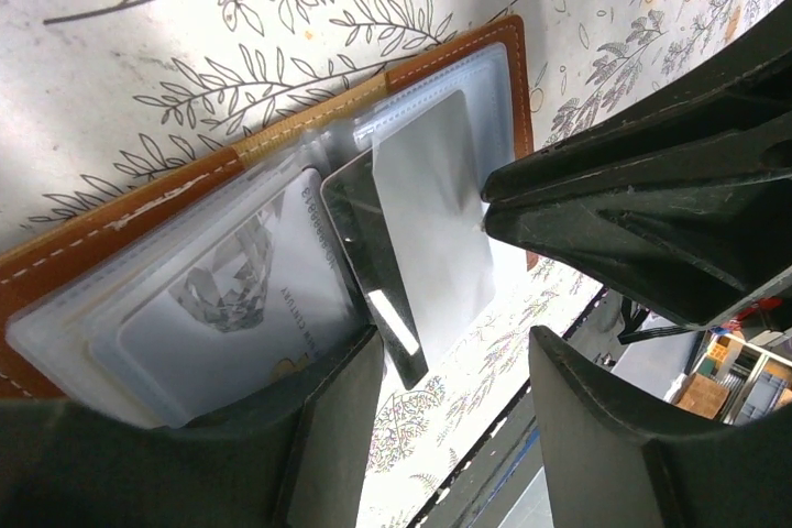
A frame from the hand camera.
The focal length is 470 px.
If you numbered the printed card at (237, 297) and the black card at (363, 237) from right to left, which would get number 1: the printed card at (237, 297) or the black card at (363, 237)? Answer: The black card
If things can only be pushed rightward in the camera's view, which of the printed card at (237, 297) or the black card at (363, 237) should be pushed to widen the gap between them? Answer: The black card
